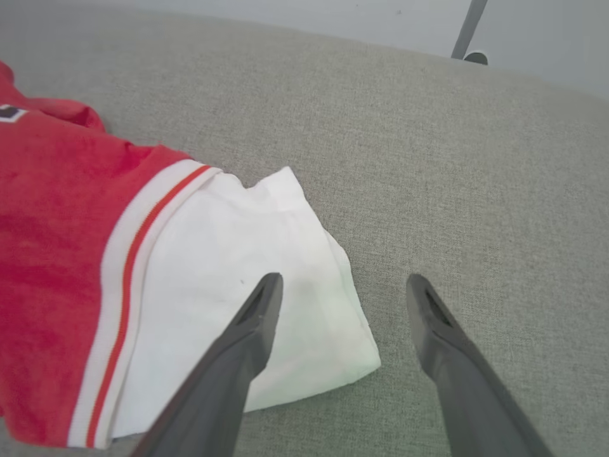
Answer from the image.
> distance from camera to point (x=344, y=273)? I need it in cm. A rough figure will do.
roughly 16 cm
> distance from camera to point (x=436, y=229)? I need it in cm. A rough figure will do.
roughly 18 cm
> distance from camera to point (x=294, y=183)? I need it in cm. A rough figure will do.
roughly 18 cm
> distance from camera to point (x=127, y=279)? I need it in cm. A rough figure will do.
roughly 15 cm
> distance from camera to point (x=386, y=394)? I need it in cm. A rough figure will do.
roughly 14 cm
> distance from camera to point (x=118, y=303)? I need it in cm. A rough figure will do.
roughly 15 cm
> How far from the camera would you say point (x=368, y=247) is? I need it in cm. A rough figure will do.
roughly 18 cm
